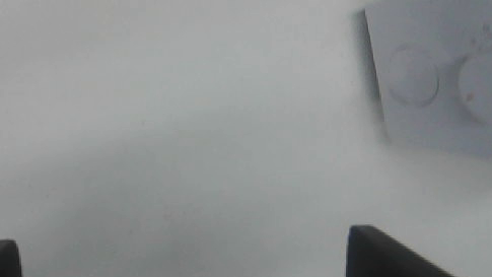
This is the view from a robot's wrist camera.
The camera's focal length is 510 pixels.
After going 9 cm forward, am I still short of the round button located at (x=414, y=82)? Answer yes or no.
Yes
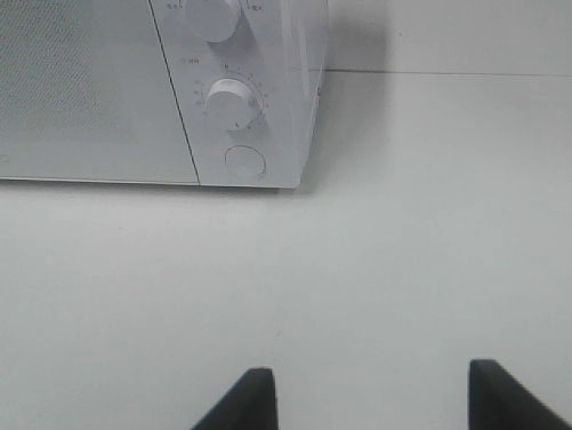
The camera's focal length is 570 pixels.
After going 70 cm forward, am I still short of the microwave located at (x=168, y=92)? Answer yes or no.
No
